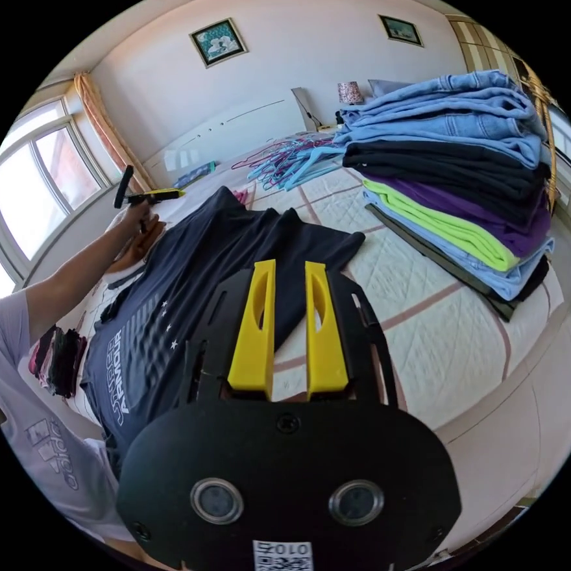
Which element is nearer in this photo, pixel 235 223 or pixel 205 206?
pixel 235 223

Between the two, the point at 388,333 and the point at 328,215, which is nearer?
the point at 388,333

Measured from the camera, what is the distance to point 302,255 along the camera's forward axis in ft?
1.08

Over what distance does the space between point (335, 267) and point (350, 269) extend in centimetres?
2.5

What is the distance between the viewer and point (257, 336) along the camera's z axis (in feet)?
0.24

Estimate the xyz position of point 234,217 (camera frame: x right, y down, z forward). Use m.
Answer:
(-0.141, -0.186, 0.471)

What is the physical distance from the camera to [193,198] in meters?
1.01

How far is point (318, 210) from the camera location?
420 mm

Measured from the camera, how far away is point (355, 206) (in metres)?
0.39

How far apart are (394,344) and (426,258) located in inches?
6.21

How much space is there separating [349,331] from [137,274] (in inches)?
32.22

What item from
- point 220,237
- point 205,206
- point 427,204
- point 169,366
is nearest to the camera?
point 427,204

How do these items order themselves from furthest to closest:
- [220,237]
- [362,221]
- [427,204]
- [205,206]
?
[205,206]
[220,237]
[362,221]
[427,204]

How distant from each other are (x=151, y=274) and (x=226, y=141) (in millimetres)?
1763

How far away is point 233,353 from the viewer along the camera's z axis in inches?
2.69

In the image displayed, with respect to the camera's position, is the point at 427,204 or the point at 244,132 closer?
the point at 427,204

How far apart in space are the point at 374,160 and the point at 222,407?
35.2 centimetres

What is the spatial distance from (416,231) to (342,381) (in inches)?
12.23

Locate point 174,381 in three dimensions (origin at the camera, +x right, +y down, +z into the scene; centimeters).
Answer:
(-19.4, 16.5, 25.5)

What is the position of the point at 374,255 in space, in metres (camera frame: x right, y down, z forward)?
(0.149, -0.050, 0.283)

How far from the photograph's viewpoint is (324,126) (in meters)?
1.47

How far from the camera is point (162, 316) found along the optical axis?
35.7cm

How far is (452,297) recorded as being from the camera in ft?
0.61
